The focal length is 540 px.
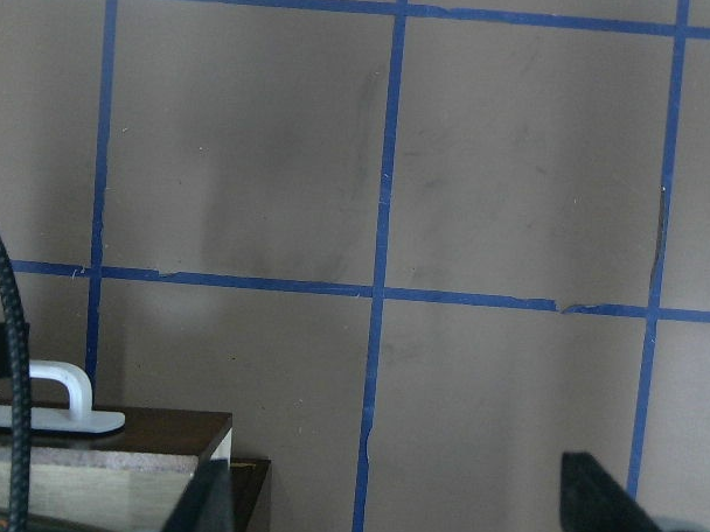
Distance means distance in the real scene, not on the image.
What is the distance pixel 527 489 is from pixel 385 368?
16.7 cm

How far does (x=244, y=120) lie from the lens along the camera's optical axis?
461 millimetres

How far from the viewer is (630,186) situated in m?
0.464

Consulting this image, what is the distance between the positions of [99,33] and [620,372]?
1.760 feet

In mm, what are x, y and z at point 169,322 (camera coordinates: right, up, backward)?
(-162, -50, -473)

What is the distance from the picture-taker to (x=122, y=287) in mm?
471

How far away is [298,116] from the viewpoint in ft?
1.511

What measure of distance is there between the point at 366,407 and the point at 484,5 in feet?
1.183

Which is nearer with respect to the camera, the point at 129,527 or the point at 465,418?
the point at 129,527

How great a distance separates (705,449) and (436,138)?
366 millimetres

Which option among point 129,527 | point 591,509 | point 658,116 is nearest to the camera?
point 591,509

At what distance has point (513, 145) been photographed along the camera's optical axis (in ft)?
1.516

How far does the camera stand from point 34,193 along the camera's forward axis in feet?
1.526

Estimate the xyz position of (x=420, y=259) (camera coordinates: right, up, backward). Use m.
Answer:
(0.057, 0.006, -0.468)

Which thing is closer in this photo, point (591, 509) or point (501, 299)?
point (591, 509)

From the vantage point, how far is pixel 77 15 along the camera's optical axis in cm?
45.5

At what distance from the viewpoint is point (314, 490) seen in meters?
0.481

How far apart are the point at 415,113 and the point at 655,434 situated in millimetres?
354

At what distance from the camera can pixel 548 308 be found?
47.1 centimetres

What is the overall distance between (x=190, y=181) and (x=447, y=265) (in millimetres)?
233

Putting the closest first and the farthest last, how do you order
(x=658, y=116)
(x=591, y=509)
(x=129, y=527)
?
(x=591, y=509) → (x=129, y=527) → (x=658, y=116)

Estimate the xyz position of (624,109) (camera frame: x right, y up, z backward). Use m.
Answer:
(0.230, 0.134, -0.459)
